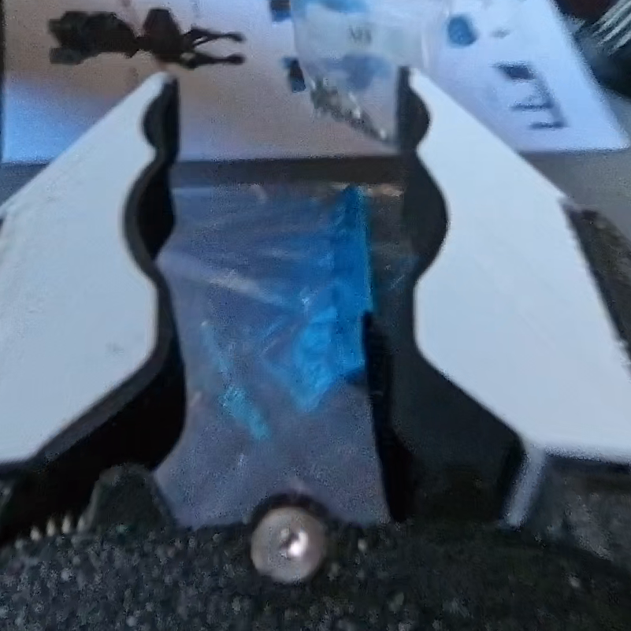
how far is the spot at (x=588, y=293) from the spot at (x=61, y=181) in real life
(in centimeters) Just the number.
7.6
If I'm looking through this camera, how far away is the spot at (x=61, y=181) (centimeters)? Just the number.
9.5
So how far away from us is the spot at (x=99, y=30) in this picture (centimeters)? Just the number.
22.7
